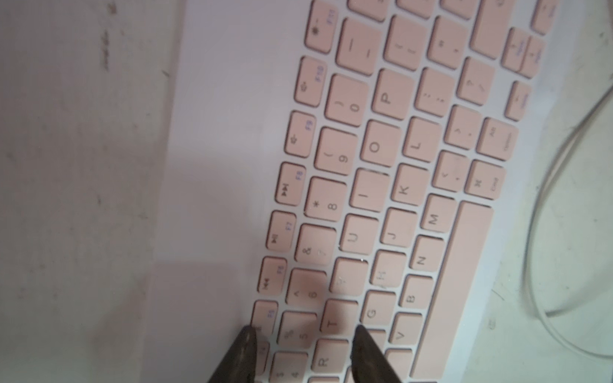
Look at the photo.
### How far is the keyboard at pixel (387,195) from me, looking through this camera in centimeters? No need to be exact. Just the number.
9

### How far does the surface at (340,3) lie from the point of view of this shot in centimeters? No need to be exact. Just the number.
8

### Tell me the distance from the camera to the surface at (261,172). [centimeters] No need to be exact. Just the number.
8

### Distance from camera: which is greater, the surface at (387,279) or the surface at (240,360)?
surface at (387,279)

